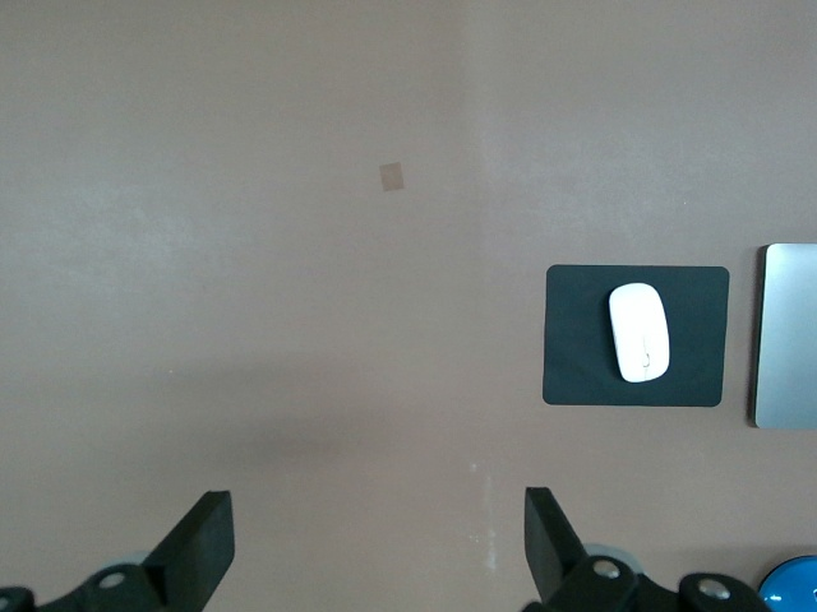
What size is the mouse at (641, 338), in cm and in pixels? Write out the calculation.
Physical size ≈ 11.0 cm
Opposite edges: (632, 283), (648, 380)
Size in pixels = √((648 − 632)² + (380 − 283)²) = 98 px
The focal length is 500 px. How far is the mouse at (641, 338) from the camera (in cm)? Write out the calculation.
Distance from the camera = focal length × physical size ÷ size in pixels = 500 × 11.0 ÷ 98 = 56.1 cm
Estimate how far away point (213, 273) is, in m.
0.576
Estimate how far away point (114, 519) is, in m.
0.608
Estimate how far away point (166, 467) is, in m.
0.599
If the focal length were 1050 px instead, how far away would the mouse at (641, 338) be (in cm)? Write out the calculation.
Distance from the camera = focal length × physical size ÷ size in pixels = 1050 × 11.0 ÷ 98 = 117.9 cm
